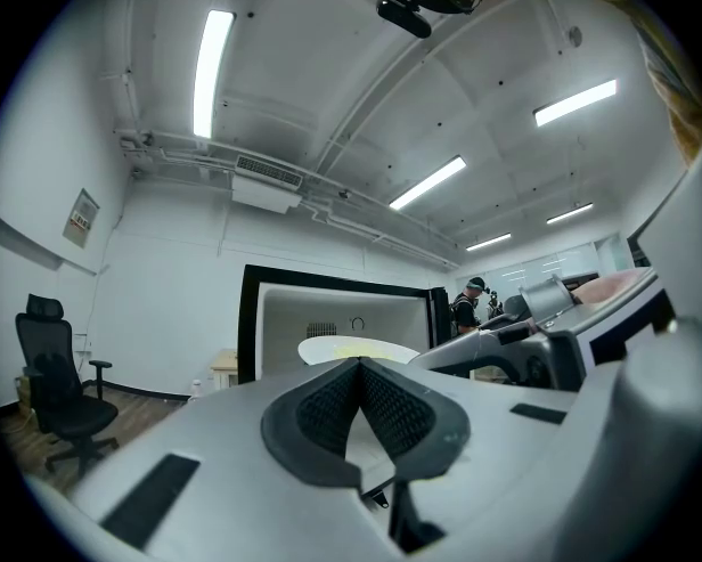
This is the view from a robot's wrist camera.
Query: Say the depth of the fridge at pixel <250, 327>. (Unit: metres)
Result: About 0.19 m.
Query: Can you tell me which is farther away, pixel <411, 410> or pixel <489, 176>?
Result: It's pixel <489, 176>.
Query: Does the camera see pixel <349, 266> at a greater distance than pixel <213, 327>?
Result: Yes
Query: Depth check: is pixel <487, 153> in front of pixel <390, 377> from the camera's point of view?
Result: No
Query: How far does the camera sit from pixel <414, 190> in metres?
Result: Looks like 2.07 m.
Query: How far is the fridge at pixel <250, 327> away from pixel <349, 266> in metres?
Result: roughly 3.01 m
